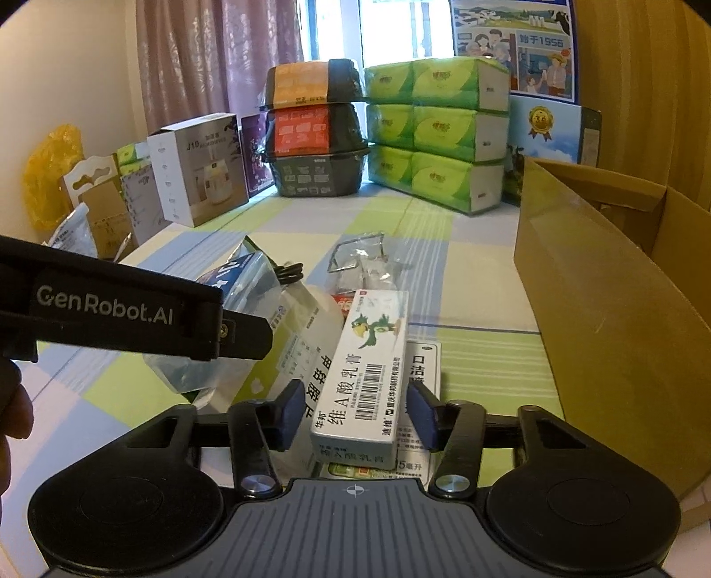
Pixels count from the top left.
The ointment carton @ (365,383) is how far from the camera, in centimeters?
16.4 cm.
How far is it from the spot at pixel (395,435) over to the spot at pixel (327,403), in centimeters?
3.6 cm.
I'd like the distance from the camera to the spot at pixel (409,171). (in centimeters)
54.9 cm.
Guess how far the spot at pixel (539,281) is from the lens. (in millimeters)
269 mm.
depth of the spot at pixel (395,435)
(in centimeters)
13.8 cm.
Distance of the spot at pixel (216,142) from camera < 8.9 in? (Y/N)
N.
